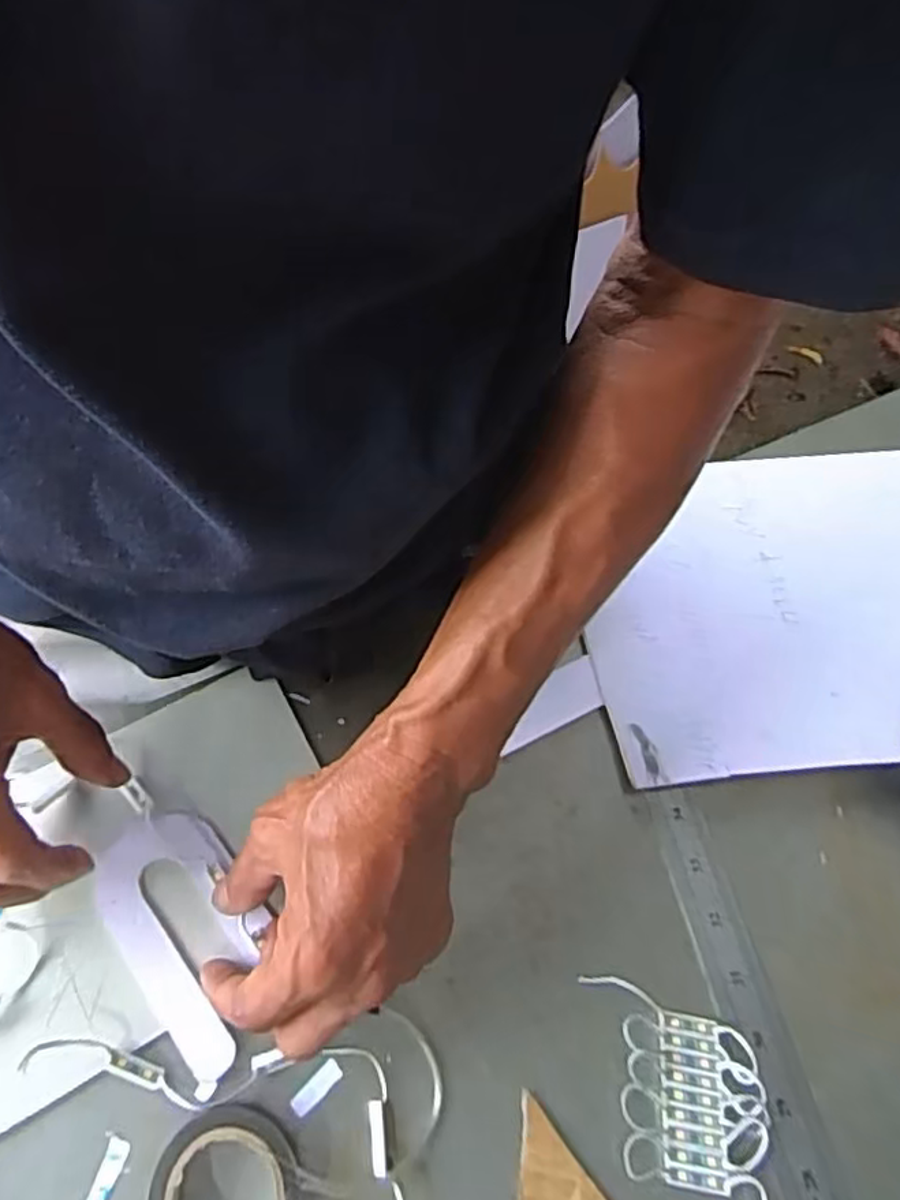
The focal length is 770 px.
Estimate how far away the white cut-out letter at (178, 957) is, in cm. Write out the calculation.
Edges: (115, 838), (234, 1064)
True size ≈ 12.1 cm
Size in pixels = √((234 − 115)² + (1064 − 838)²) = 255 px
Distance from the camera = focal length × true size / size in pixels = 770 × 12.1 / 255 = 36.5 cm
